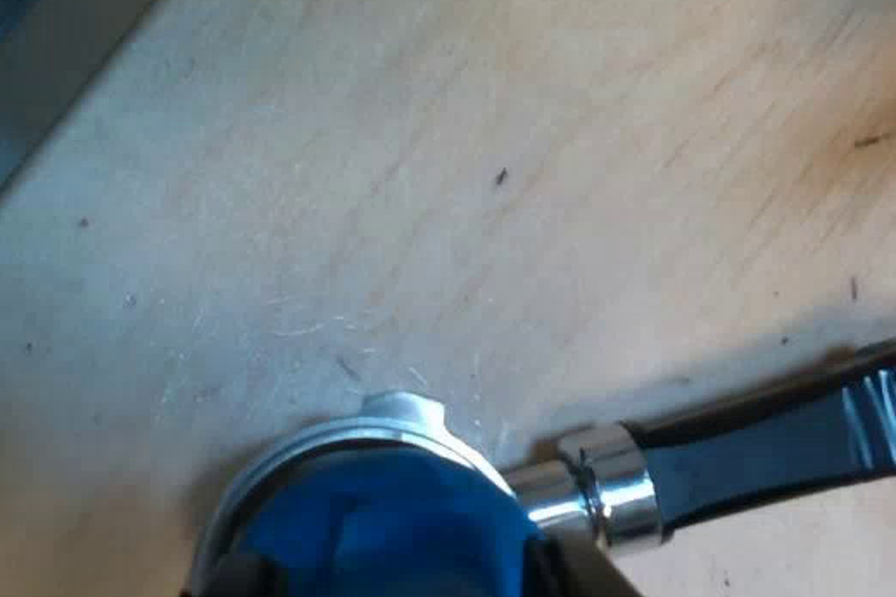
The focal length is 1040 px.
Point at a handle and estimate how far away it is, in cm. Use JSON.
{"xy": [827, 430], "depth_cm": 20.5}
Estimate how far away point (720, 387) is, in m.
0.23
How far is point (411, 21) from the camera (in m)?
0.23
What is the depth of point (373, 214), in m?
0.22
